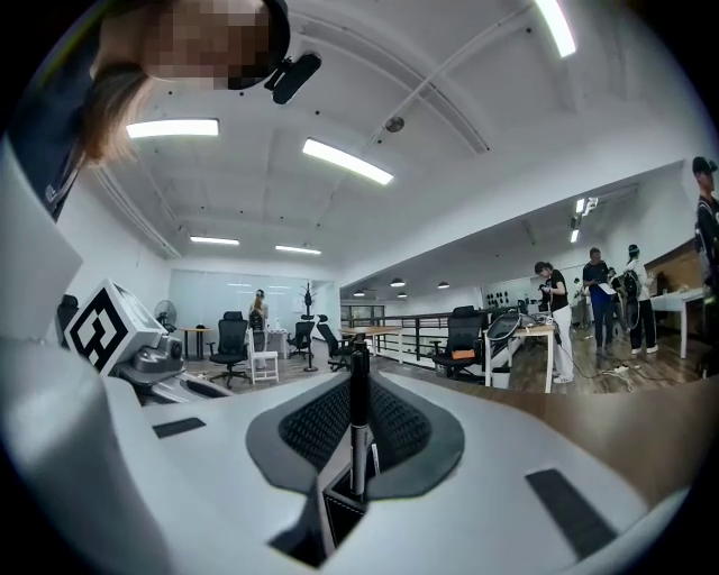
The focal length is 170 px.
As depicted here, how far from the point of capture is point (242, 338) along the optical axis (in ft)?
7.708

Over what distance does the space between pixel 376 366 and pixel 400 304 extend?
2847 millimetres

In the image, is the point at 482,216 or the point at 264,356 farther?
the point at 264,356

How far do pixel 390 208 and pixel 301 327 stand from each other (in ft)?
11.252

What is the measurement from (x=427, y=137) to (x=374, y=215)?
230.8 cm

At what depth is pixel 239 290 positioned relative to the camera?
159.54 inches

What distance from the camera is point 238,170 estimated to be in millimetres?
2309

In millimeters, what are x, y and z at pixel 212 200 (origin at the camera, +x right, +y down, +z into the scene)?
(-3344, -1979, 2855)

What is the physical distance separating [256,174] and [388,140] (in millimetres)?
2402

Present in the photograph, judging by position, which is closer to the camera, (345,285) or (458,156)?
(458,156)

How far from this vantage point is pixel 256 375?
95.24 inches

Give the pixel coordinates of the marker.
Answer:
(357, 426)

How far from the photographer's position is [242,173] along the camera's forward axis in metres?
2.403

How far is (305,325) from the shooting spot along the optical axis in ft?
12.287

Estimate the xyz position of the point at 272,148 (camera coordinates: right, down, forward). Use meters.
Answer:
(-1.407, -2.216, 2.068)

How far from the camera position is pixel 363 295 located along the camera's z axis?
5.467 m

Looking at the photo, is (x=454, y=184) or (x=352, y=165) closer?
(x=352, y=165)

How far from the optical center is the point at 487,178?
185.0 centimetres
